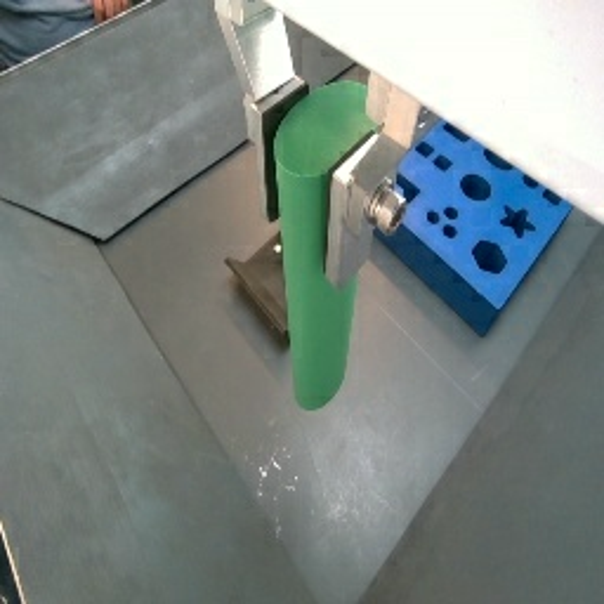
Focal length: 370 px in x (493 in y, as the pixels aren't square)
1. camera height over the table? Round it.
42 centimeters
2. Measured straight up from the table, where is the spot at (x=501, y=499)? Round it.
6 centimeters
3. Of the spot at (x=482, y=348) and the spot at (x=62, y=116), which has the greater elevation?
The spot at (x=62, y=116)
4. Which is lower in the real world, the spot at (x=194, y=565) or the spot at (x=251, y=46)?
The spot at (x=194, y=565)
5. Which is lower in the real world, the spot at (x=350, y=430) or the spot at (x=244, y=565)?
The spot at (x=350, y=430)
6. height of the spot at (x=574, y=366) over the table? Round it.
5 centimeters
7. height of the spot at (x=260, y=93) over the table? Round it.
34 centimeters
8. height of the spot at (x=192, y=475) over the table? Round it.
5 centimeters
